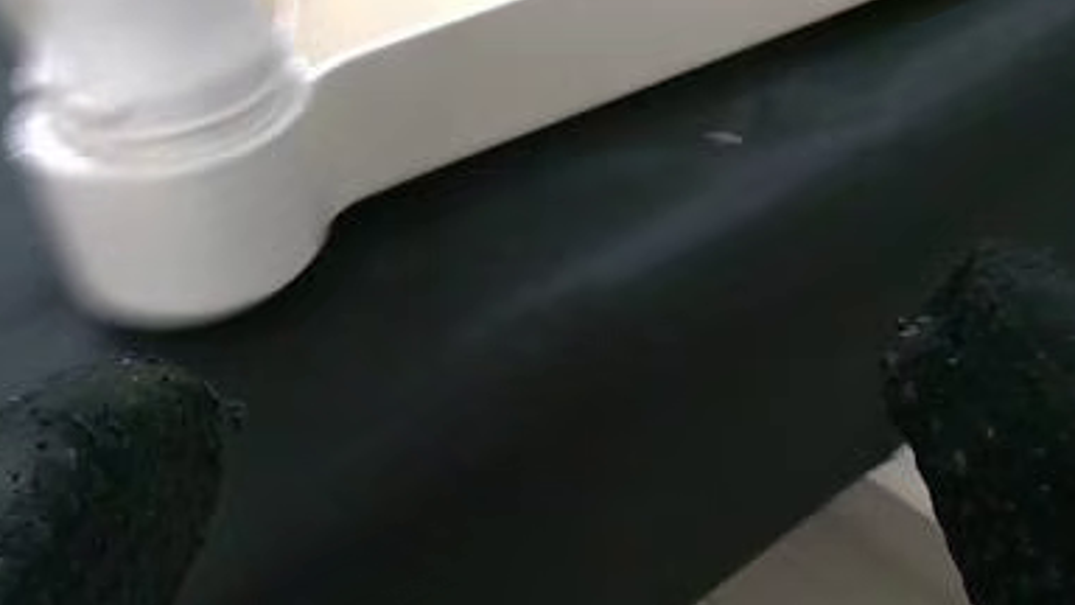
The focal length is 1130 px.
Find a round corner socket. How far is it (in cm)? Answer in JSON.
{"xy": [177, 233], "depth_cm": 19.9}
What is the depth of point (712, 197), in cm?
24.3
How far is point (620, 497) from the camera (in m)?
0.23
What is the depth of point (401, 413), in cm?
20.2
